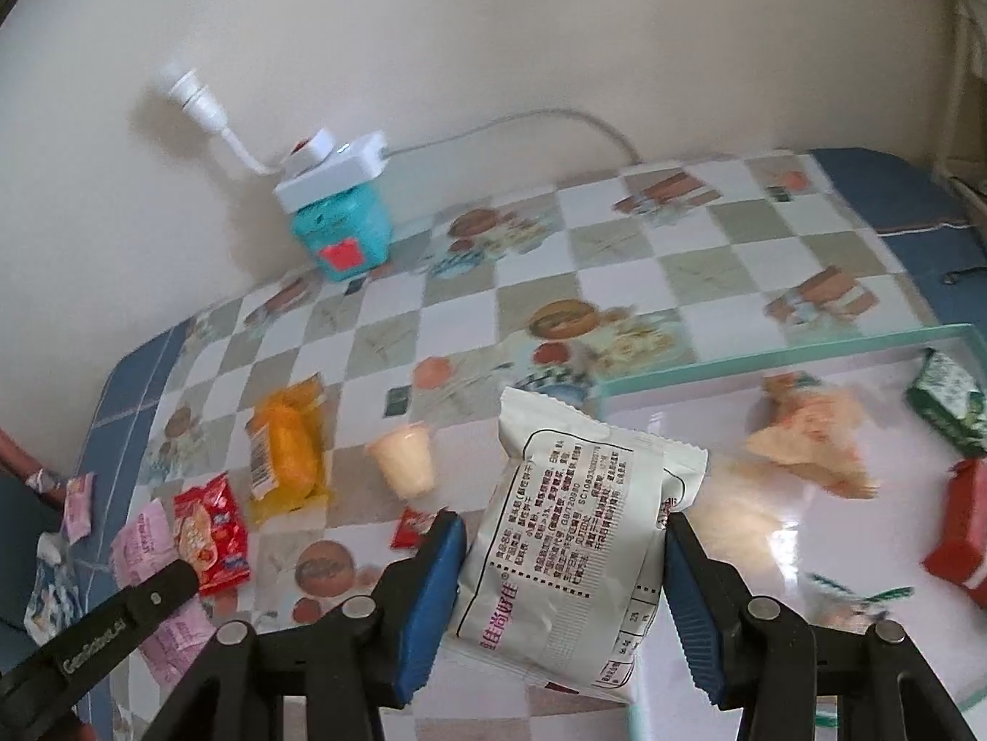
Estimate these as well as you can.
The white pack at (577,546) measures 48mm across.
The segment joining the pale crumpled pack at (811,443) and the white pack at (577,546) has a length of 125mm.
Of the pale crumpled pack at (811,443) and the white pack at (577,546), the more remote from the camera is the pale crumpled pack.
